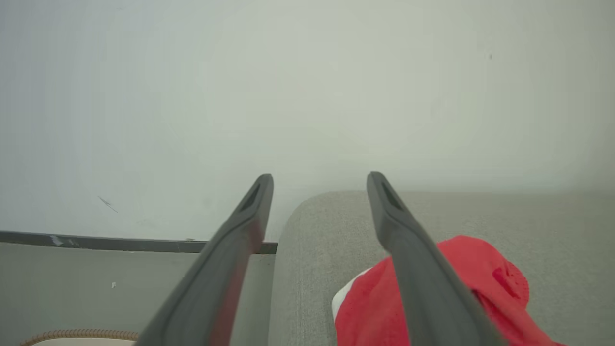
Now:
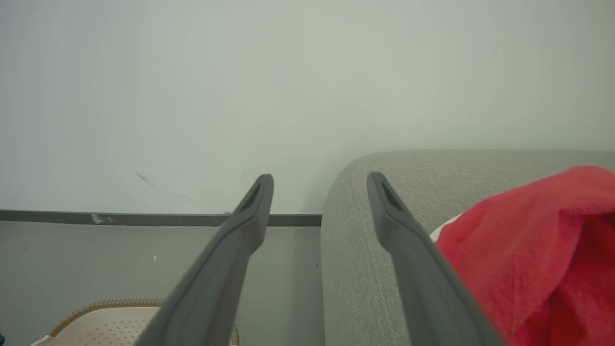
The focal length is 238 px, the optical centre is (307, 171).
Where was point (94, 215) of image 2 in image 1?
[54, 237]
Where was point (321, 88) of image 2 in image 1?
[282, 128]
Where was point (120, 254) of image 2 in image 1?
[77, 280]
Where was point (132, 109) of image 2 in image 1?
[99, 137]
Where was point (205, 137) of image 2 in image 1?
[170, 167]
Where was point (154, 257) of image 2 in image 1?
[112, 284]
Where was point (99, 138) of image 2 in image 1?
[64, 163]
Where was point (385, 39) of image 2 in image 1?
[339, 89]
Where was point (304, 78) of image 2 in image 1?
[266, 118]
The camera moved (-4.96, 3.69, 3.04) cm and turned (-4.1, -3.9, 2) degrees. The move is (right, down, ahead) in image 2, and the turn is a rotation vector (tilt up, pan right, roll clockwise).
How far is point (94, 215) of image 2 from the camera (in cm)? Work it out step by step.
In image 1: (54, 237)
Lens distortion: too large to triangulate
Estimated depth: about 66.8 cm
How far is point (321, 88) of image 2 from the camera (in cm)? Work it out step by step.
In image 1: (282, 128)
Lens distortion: small
With the camera's turn undone = (282, 128) rotated by (4.1, 3.9, -2) degrees = (296, 111)
Disparity in x = 296 - 321 = -25 px
Pixels from centre = 296 - 307 = -11 px
Depth = (focal length * move right - pixels from centre * move ahead) / disparity = (238 * (-4.96) - (-11) * 3.04) / (-25) = (-1180.48 - (-33.44)) / (-25) = -1147.04 / (-25) = 45.9 cm
